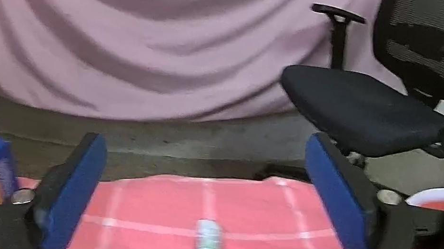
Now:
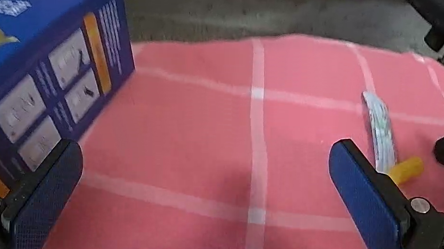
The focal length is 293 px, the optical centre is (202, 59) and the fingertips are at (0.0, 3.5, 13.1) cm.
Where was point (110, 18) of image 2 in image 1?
[2, 169]
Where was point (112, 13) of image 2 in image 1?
[3, 166]
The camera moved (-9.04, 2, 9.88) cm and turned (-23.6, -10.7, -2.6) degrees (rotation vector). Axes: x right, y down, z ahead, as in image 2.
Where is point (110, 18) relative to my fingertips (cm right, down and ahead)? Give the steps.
Same point in image 1: (2, 169)
Lens distortion: too large to triangulate
Depth: about 15.5 cm
Right of the camera: about -5.1 cm
Down from the camera: about -2.3 cm
From the fingertips = (right, down, depth) - fingertips = (-5.1, -2.3, 15.5) - (0.0, 3.5, 13.1) = (-5.1, -5.8, 2.4) cm
Between the fingers? no
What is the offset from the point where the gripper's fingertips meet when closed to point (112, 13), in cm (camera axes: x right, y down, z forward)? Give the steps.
Same point in image 1: (3, 166)
Lens distortion: too large to triangulate
Depth: about 15.6 cm
Right of the camera: about -5.0 cm
Down from the camera: about -2.6 cm
From the fingertips = (right, down, depth) - fingertips = (-5.0, -2.6, 15.6) - (0.0, 3.5, 13.1) = (-5.0, -6.1, 2.5) cm
Between the fingers? no
